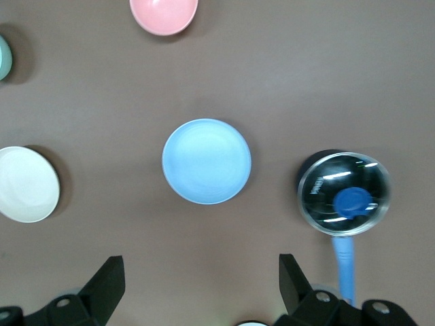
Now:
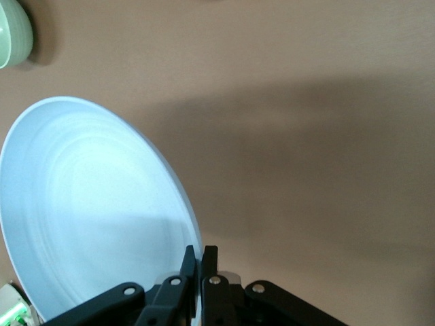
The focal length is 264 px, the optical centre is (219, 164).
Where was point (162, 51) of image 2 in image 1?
[130, 70]
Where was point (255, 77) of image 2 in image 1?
[191, 82]
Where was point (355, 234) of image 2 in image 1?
[253, 161]
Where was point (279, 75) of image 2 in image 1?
[204, 81]
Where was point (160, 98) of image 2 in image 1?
[128, 100]
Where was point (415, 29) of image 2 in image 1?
[259, 58]
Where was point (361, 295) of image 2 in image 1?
[262, 198]
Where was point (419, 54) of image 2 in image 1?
[263, 69]
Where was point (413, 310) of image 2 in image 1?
[286, 196]
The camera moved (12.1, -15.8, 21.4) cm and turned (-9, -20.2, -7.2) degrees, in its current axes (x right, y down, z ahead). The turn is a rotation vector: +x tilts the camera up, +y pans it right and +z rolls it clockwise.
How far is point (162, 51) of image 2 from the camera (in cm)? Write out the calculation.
Same point in image 1: (130, 70)
Lens distortion: small
Corrected for the turn = (130, 70) rotated by (9, 20.2, 7.2) degrees = (239, 21)
Parallax in x = 239 - 162 = 77 px
Pixels from centre = 239 - 219 = 20 px
Depth = (focal length × move right - pixels from centre × move ahead) / parallax = (264 × 12.1 - 20 × 21.4) / 77 = (3194.4 - 428) / 77 = 2766.4 / 77 = 35.9 cm
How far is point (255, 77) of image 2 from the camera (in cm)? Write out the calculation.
Same point in image 1: (191, 82)
Lens distortion: small
Corrected for the turn = (191, 82) rotated by (9, 20.2, 7.2) degrees = (301, 33)
Parallax in x = 301 - 255 = 46 px
Pixels from centre = 301 - 219 = 82 px
Depth = (focal length × move right - pixels from centre × move ahead) / parallax = (264 × 12.1 - 82 × 21.4) / 46 = (3194.4 - 1754.8) / 46 = 1439.6 / 46 = 31.3 cm
